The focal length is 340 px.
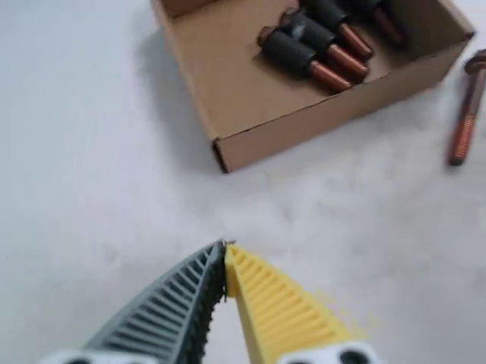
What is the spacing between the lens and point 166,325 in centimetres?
8.6

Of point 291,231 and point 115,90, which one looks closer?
point 291,231

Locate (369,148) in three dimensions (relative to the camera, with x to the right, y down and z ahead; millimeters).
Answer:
(79, -21, 217)

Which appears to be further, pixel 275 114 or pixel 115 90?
pixel 115 90

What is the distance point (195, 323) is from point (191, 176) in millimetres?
148

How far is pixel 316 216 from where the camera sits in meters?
0.21

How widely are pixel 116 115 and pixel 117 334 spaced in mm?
212

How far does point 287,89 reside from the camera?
23.9 cm

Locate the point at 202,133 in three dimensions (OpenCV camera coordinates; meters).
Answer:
(-0.029, -0.035, 0.244)

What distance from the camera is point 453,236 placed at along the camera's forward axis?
190 mm

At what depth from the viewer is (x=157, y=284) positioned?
0.10m

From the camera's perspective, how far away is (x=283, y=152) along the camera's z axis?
0.23 metres

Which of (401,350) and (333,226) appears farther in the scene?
(333,226)

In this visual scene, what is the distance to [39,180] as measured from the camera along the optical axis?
0.25 m

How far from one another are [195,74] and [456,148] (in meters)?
0.18

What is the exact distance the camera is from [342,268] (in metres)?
0.19

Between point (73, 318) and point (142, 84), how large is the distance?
0.17m
